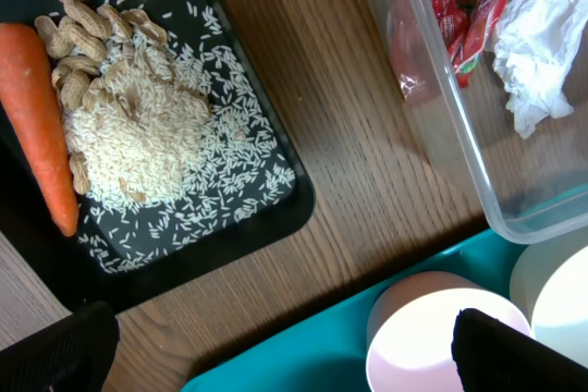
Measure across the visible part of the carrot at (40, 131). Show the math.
Actual size ≈ 13.3 cm
Opposite edges: (4, 23), (74, 232)
Size in pixels = √((74 − 4)² + (232 − 23)²) = 220 px
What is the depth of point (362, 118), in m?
0.246
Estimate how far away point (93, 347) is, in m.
0.084
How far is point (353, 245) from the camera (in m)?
0.277
